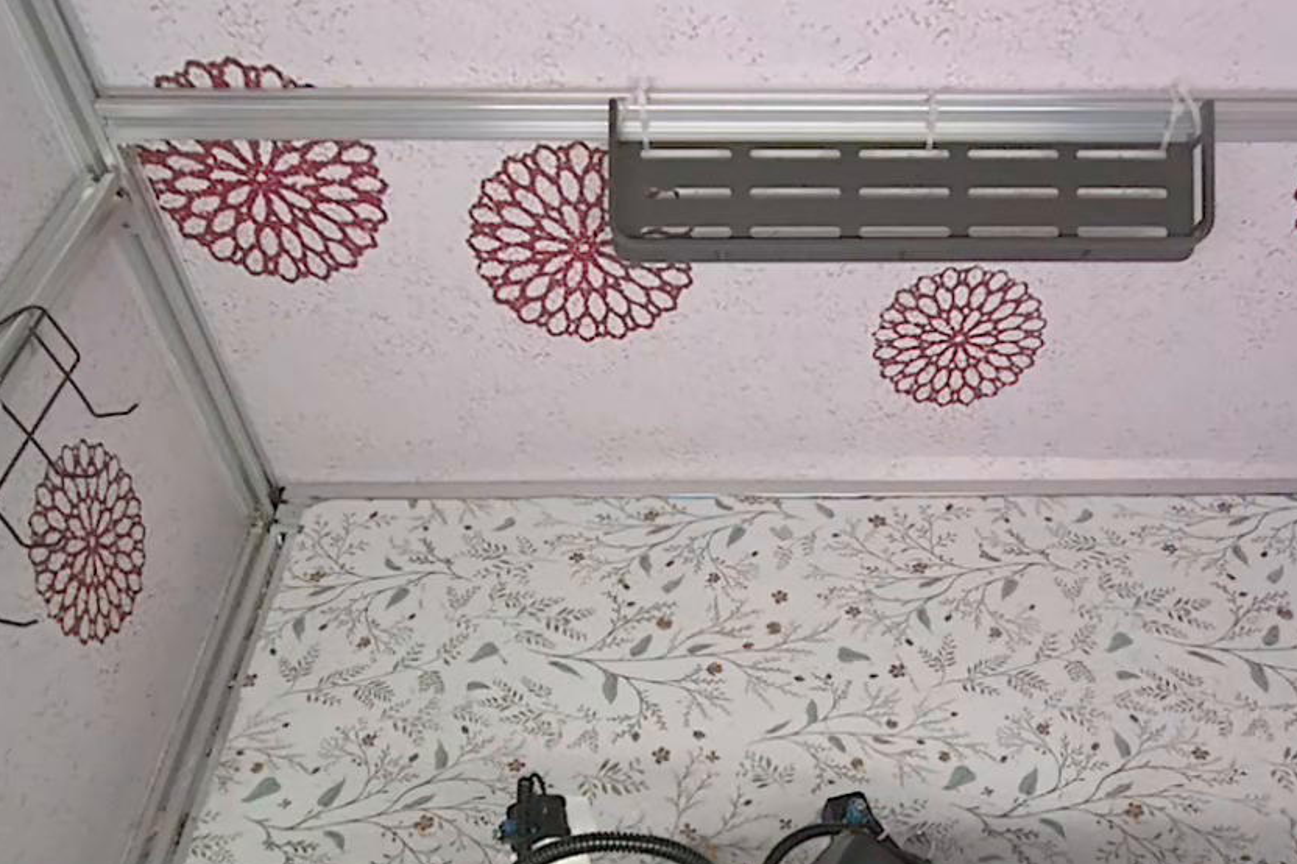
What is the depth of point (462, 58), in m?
0.927
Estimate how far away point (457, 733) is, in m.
1.043
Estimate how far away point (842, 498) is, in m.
1.244
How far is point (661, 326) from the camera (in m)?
1.134
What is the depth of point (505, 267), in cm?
107.6
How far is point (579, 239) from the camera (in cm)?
105.7
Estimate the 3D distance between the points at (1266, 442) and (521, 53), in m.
0.846
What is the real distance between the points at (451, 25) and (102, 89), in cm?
29.1
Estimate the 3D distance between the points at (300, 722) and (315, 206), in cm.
46.1
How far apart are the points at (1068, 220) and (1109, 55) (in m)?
0.129
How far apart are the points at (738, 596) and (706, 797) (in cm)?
22.5
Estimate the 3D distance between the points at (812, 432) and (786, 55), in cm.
40.3
